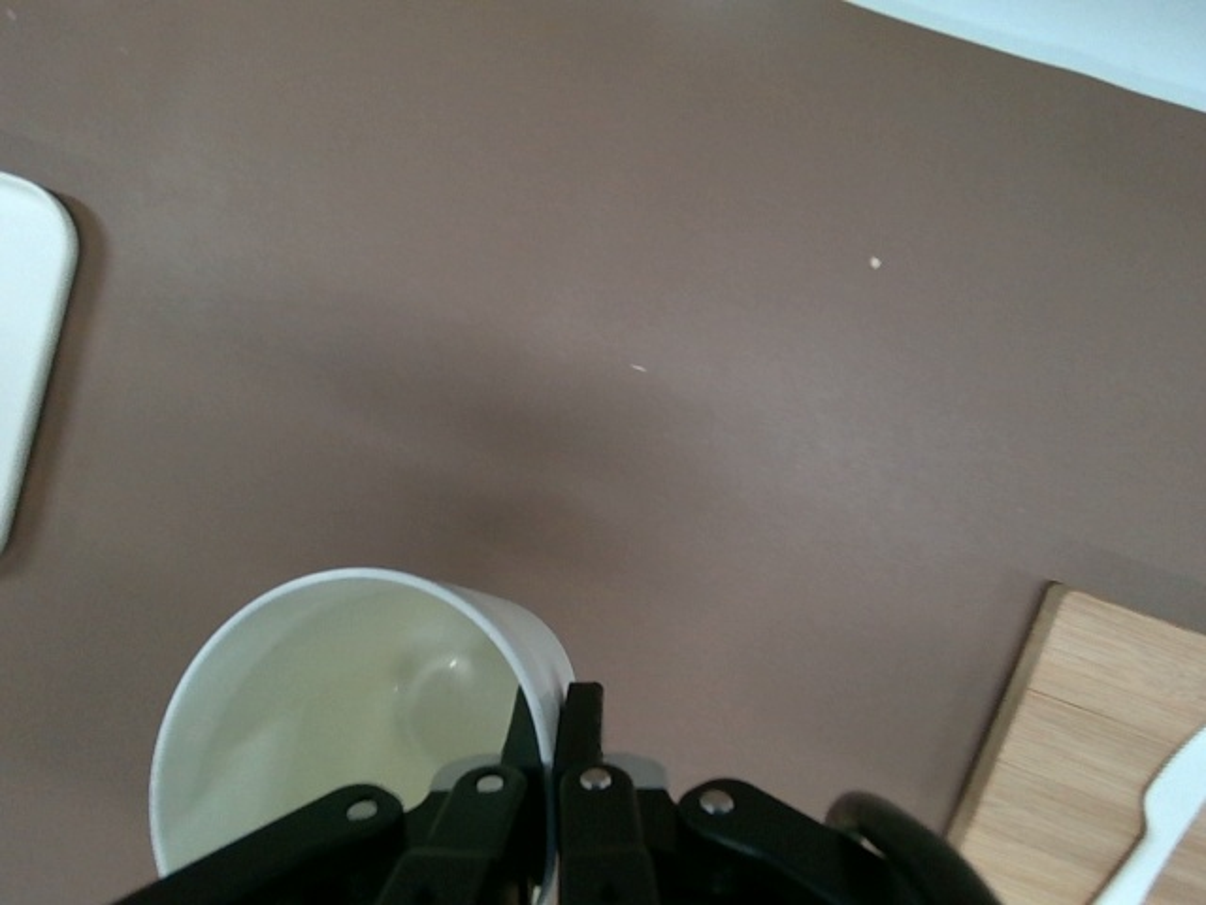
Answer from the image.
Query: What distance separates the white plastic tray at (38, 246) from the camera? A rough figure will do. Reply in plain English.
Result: Relative to the camera, the white plastic tray at (38, 246) sits at a depth of 38 centimeters.
